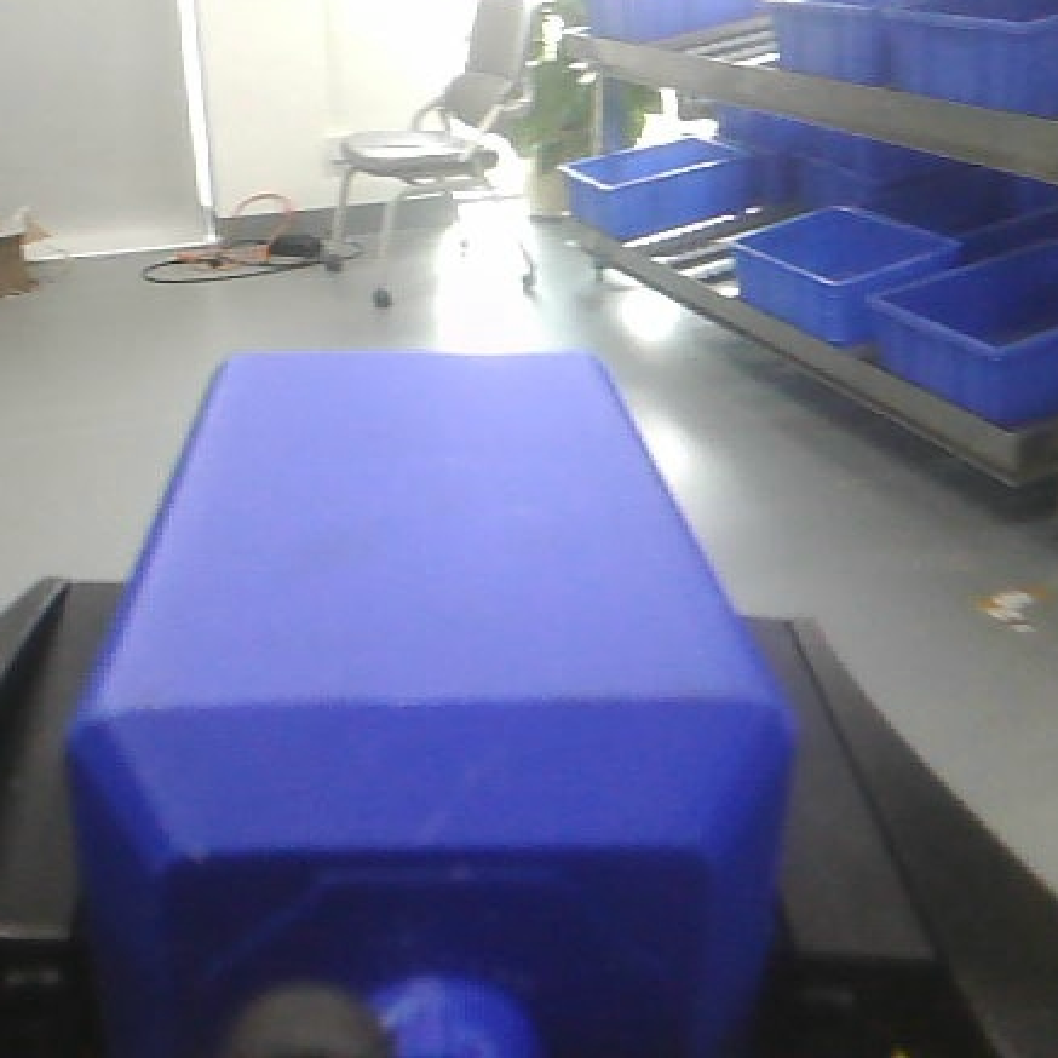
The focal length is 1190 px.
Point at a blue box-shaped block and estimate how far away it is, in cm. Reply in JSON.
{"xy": [434, 708], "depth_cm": 7.4}
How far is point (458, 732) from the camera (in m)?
0.07
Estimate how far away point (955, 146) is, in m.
2.08
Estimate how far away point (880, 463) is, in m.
2.46
